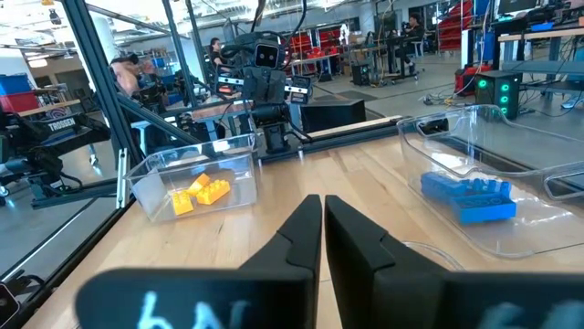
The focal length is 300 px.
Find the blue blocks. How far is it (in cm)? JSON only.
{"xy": [467, 197], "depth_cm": 38.7}
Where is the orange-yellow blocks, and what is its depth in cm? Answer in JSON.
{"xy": [202, 193], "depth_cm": 53.0}
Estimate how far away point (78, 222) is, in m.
0.623
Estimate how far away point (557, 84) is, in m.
3.066
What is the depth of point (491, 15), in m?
3.883
